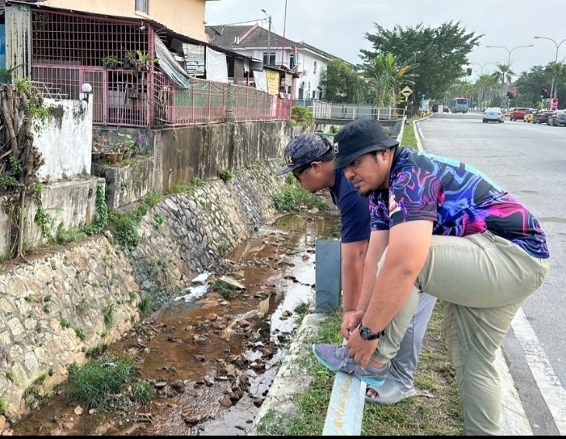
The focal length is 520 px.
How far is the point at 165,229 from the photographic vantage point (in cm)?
880

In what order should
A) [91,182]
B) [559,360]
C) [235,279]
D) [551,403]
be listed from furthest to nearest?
1. [235,279]
2. [91,182]
3. [559,360]
4. [551,403]

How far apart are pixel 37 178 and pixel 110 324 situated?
191 centimetres

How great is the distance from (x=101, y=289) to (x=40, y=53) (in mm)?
8128

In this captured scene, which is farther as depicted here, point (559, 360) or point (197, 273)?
point (197, 273)

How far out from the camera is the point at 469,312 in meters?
2.58

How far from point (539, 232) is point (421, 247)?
682mm

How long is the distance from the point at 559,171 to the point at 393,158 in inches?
512

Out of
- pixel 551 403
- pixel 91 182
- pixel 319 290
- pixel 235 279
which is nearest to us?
pixel 551 403

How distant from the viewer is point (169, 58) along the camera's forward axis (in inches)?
409

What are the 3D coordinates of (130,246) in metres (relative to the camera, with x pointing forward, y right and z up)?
(7.57, -2.23, -0.39)

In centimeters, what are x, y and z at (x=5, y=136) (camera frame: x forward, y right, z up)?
(542, -289, 86)

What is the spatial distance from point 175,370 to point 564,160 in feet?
47.2

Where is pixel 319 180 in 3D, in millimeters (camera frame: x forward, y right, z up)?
(3270, 233, 247)

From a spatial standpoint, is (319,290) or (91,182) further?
(91,182)

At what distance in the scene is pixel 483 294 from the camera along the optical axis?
2402mm

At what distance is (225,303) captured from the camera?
307 inches

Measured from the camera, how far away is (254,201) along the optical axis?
45.0 ft

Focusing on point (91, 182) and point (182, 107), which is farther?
point (182, 107)

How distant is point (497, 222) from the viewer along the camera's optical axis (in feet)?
8.07

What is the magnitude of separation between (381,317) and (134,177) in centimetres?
670

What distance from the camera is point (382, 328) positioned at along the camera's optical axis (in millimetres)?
2369

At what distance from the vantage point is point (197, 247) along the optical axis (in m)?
9.49
